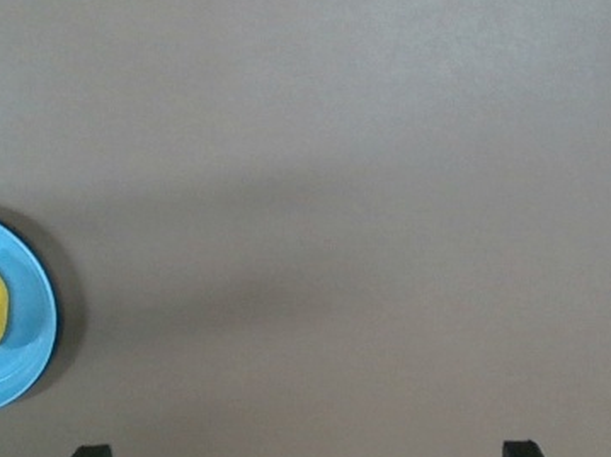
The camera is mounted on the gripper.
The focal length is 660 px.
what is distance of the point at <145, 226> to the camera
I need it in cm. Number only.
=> 61.3
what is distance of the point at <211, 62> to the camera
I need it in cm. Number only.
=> 58.0
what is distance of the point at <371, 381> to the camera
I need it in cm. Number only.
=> 62.7
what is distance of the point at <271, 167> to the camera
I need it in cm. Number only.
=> 59.4
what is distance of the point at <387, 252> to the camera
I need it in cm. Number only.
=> 60.2
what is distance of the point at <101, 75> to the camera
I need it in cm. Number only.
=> 58.9
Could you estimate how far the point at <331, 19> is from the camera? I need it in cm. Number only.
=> 56.6
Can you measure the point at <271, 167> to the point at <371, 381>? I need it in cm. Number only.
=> 22.4
